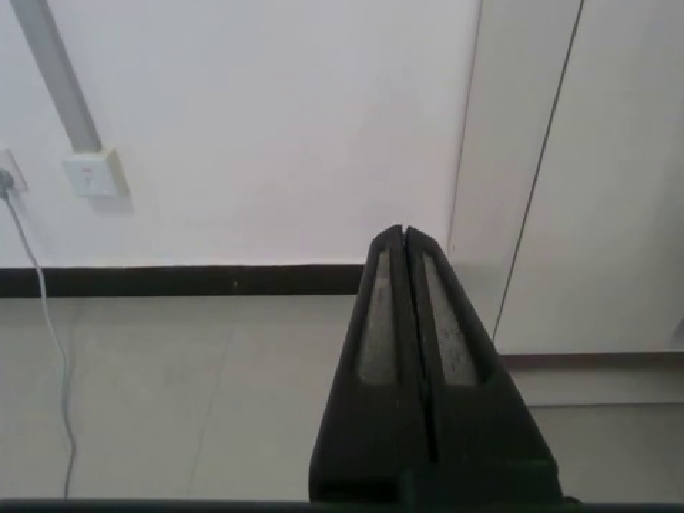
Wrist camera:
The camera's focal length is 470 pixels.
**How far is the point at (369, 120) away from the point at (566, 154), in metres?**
0.268m.

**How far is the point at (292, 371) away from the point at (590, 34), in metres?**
0.506m.

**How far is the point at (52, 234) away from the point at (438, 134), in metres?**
0.539m.

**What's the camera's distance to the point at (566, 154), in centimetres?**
36.0cm.

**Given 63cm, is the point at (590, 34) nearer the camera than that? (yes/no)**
Yes.

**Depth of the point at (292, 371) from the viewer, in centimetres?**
63.3cm.

